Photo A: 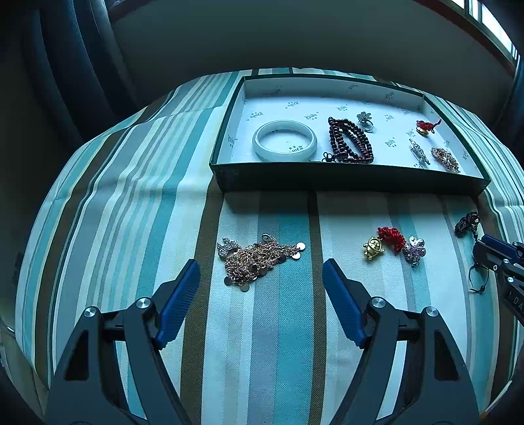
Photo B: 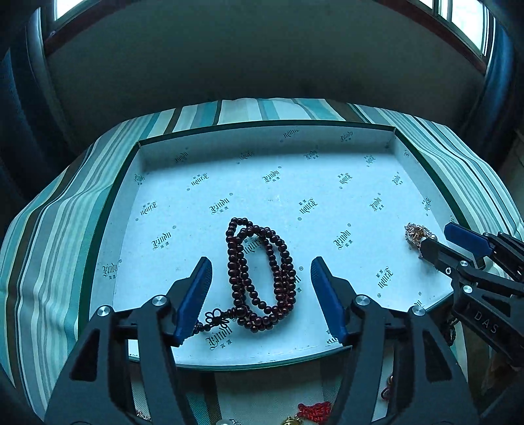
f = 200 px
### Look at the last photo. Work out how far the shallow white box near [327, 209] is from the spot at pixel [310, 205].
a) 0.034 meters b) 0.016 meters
b)

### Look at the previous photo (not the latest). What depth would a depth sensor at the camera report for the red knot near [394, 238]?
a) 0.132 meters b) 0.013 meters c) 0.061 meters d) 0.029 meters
a)

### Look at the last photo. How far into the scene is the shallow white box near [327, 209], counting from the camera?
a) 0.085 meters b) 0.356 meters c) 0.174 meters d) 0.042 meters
c)

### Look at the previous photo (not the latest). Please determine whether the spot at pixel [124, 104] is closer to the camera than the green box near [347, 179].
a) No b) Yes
a)

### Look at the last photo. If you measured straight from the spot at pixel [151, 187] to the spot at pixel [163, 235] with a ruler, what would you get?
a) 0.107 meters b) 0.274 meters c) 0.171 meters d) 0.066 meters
d)

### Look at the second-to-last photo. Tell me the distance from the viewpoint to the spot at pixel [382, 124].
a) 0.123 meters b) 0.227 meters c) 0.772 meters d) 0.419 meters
b)

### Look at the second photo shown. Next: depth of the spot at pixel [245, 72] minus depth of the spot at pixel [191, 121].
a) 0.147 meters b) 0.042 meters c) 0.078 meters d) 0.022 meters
a)

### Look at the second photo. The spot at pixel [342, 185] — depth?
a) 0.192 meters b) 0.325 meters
a)

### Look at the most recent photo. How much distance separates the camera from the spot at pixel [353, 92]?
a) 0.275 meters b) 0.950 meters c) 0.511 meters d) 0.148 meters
c)

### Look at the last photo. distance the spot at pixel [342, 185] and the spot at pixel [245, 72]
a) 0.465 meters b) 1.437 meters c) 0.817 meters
a)

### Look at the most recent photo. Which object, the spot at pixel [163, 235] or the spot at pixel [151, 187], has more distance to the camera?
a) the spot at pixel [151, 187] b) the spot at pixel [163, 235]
a)

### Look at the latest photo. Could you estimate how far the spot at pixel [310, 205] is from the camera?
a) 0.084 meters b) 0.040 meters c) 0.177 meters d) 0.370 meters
c)

